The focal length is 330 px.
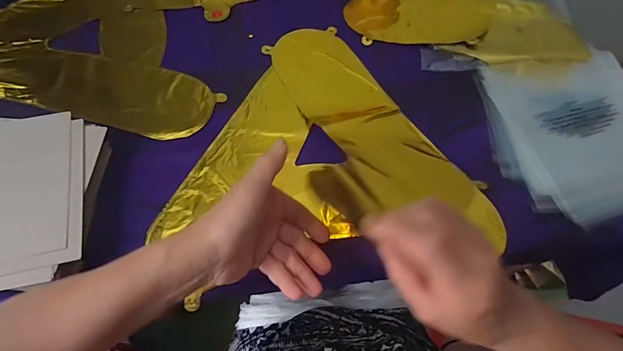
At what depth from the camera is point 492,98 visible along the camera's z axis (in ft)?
1.50

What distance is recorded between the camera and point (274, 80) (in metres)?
0.48

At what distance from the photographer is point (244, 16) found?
20.81 inches

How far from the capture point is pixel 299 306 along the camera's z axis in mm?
544

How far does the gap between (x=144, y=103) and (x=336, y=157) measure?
0.27m

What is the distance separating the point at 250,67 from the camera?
484 mm

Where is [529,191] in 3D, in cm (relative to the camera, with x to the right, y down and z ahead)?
(26.9, 2.0, 41.1)

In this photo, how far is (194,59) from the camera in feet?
1.59

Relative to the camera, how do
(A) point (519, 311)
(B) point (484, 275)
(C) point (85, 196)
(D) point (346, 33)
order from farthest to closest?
(D) point (346, 33) > (C) point (85, 196) > (A) point (519, 311) > (B) point (484, 275)

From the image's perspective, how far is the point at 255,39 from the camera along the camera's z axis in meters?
0.51

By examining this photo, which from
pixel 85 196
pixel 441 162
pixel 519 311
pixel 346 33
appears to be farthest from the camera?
pixel 346 33

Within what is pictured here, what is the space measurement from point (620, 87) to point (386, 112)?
0.34 m

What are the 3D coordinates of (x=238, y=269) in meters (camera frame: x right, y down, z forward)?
(-0.061, 0.078, 0.277)

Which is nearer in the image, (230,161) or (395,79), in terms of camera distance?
(230,161)

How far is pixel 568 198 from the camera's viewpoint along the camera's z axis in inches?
15.82

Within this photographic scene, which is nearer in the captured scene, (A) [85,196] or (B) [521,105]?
(A) [85,196]

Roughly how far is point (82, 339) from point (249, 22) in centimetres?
46.2

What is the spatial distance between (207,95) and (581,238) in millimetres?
499

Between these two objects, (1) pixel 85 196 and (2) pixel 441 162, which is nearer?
(1) pixel 85 196

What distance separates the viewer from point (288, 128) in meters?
0.44

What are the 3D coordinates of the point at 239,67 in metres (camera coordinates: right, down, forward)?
(-0.105, -0.157, 0.483)

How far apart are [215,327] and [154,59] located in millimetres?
999

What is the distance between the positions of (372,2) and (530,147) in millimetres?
339
